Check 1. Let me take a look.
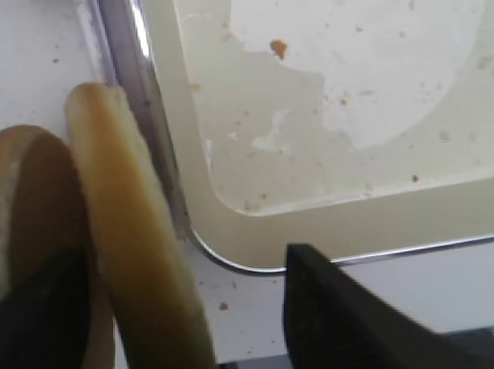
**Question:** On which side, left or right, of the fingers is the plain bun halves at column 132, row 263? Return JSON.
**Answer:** {"value": "left"}

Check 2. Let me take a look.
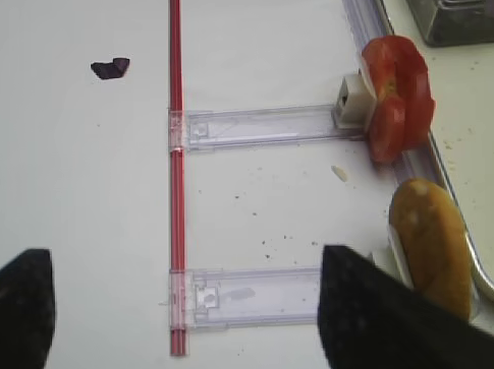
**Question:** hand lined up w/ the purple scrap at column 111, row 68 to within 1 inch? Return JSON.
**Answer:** {"value": false}

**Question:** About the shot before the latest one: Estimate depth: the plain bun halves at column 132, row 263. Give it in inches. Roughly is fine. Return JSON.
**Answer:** {"value_in": 4}

